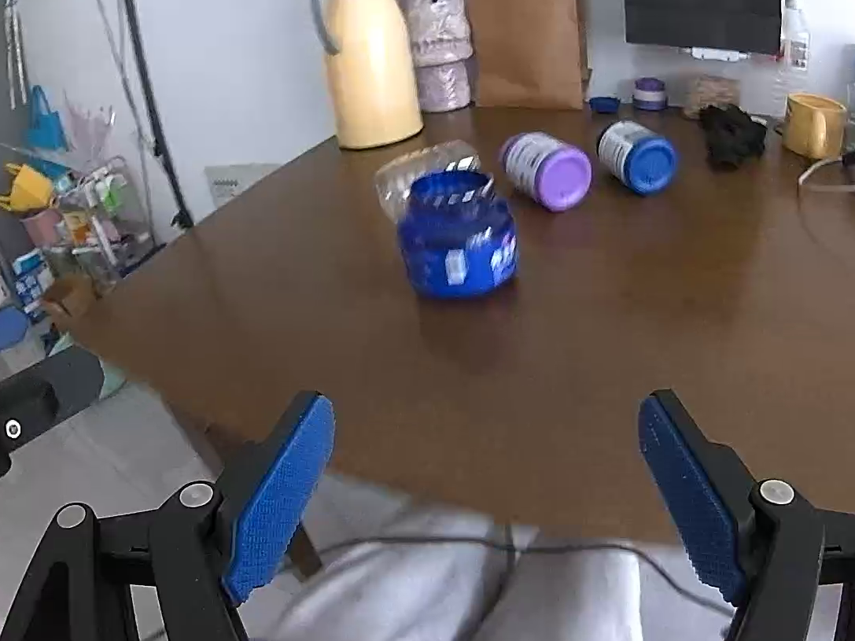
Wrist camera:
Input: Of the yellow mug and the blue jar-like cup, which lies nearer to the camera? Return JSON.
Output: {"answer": "blue jar-like cup"}
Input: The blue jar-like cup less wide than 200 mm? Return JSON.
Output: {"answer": true}
